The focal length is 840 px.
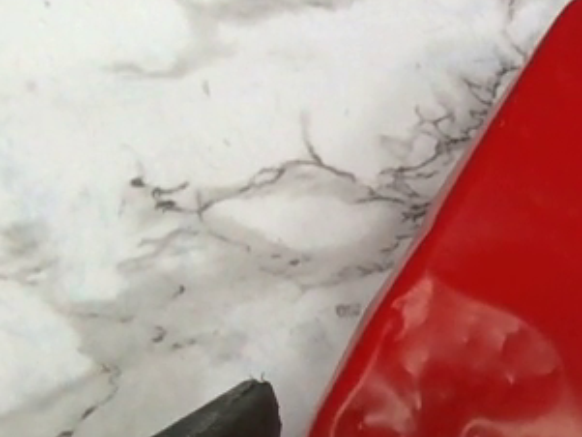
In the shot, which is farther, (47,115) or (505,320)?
(47,115)

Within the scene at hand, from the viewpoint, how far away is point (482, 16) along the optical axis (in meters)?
0.315

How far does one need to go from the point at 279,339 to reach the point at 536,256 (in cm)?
8.3

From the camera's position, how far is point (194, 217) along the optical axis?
25.9 centimetres

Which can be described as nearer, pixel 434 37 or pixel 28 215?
pixel 28 215

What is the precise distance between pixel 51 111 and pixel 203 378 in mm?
90

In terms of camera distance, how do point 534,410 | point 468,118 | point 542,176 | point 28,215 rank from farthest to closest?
point 468,118
point 28,215
point 542,176
point 534,410

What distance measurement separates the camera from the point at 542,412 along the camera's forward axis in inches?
7.03

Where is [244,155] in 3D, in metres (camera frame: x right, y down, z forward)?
(-0.013, -0.019, 0.271)

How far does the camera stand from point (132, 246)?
253mm

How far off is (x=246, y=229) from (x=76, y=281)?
0.158ft

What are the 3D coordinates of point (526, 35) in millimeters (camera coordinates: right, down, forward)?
(89, -70, 315)

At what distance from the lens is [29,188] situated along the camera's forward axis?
0.256 meters

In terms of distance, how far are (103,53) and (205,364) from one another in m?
0.102

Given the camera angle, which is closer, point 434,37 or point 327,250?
point 327,250

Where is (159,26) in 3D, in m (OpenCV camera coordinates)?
(-0.038, -0.060, 0.287)

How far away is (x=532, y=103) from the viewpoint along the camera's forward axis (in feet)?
0.724

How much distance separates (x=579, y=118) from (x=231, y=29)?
0.124 meters

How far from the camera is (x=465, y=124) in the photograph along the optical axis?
29.1 centimetres

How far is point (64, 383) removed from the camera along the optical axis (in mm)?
233

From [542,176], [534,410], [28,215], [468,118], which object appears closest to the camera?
[534,410]

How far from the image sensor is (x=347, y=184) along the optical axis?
0.895ft

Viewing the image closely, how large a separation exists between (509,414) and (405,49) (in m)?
0.161
